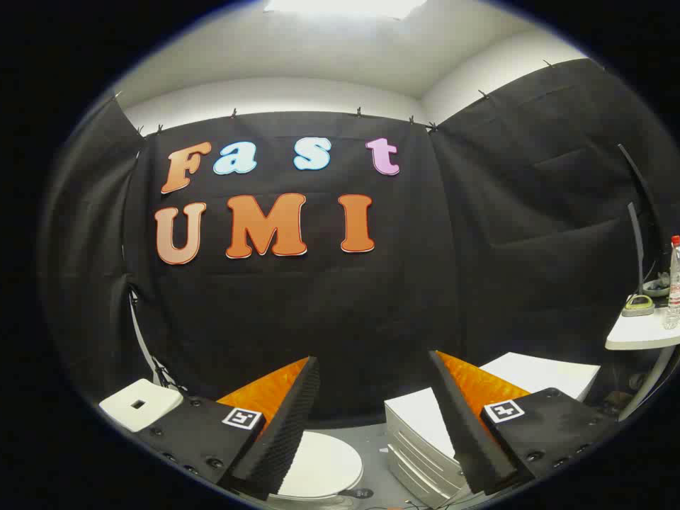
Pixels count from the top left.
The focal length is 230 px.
Find the depth of the surface at (x=480, y=151).
(A) 5.390 m
(B) 3.075 m
(C) 1.755 m
(D) 1.001 m
(D) 1.001 m
Let me know the depth of the surface at (x=372, y=258).
(A) 1.105 m
(B) 0.472 m
(C) 0.722 m
(A) 1.105 m
Depth estimate for the surface at (x=244, y=161), please.
(A) 3.430 m
(B) 1.617 m
(C) 2.355 m
(D) 1.110 m
(D) 1.110 m
The surface at (x=542, y=166) vs the surface at (x=408, y=201): is the first one farther from the camera?
(A) No
(B) Yes
(A) No
